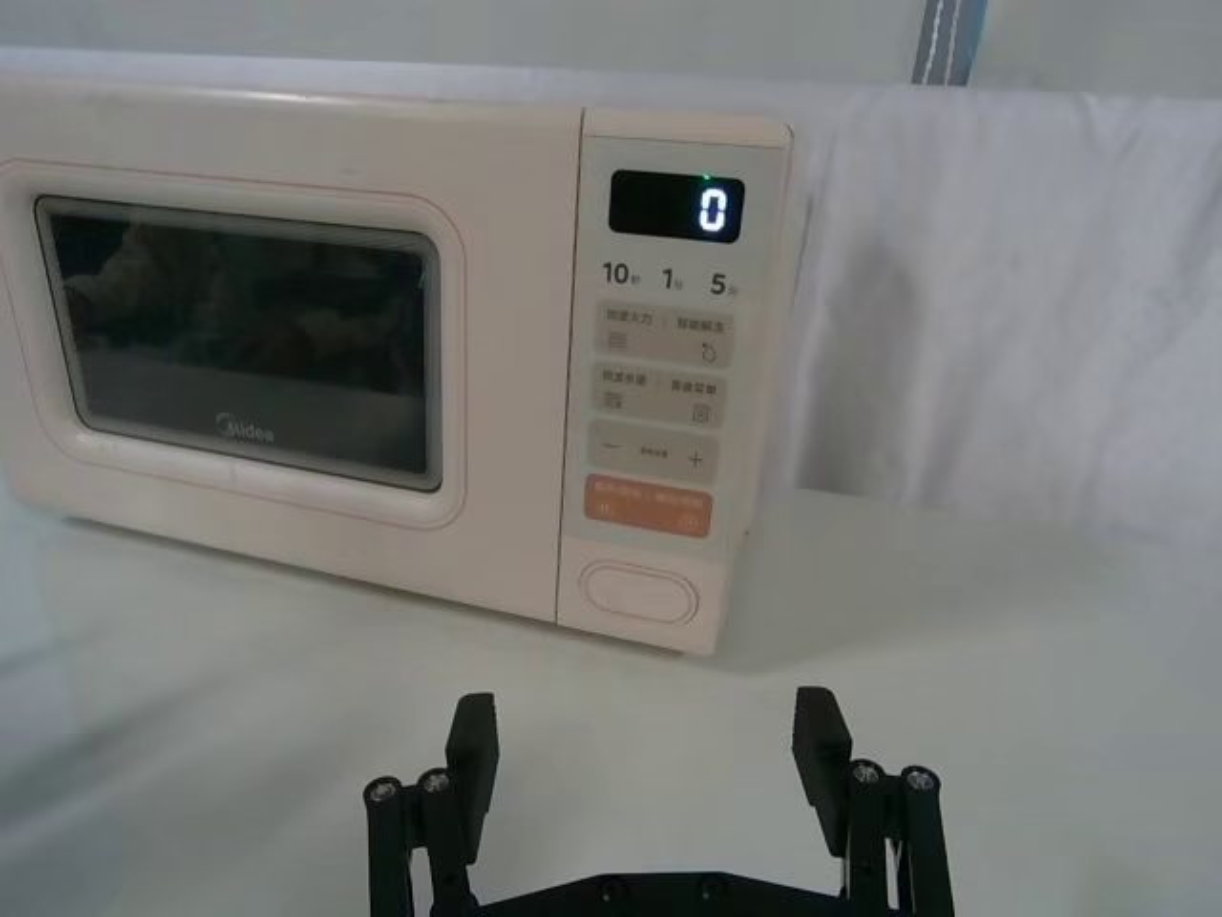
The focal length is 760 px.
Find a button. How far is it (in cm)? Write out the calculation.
Pixel: (644, 589)
Opposite edges: (582, 583), (697, 601)
Size in pixels = sqrt((697 - 582)^2 + (601 - 583)^2) = 116 px
Physical size ≈ 5.6 cm
Distance = focal length * physical size / size in pixels = 760 * 5.6 / 116 = 36.7 cm
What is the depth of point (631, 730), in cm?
33.5
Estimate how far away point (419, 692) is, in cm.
34.6
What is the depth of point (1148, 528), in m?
0.612
